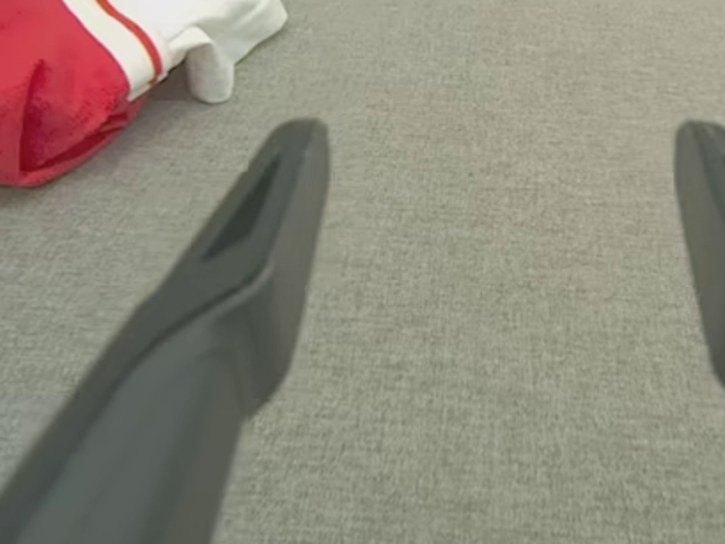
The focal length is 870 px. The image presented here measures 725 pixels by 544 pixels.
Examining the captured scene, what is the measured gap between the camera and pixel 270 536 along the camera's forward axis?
0.713 feet

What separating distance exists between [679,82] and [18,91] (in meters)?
0.25

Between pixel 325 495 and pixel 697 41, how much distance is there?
27.4cm

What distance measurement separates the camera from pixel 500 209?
0.943 ft

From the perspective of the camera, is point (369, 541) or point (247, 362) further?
point (369, 541)

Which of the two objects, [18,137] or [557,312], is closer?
[557,312]

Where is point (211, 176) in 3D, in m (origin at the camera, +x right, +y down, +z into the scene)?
(-0.051, -0.033, 0.306)

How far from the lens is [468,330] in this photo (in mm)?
252

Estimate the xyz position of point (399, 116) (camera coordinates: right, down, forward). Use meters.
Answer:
(0.014, -0.060, 0.331)

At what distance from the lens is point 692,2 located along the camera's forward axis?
417 mm

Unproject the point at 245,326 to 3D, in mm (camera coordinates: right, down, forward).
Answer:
(-10, 5, 83)

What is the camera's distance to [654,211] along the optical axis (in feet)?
0.93

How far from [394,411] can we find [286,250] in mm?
152

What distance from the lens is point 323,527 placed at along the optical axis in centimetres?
21.8

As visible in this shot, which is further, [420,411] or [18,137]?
[18,137]

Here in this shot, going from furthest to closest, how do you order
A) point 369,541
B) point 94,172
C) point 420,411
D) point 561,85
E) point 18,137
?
1. point 561,85
2. point 94,172
3. point 18,137
4. point 420,411
5. point 369,541

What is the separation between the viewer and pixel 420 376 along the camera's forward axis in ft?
0.80

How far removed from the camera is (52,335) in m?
0.26

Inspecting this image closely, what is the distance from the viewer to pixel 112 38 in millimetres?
310

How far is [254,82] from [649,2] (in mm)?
208

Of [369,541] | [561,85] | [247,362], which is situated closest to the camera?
[247,362]

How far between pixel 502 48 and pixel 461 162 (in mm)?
90
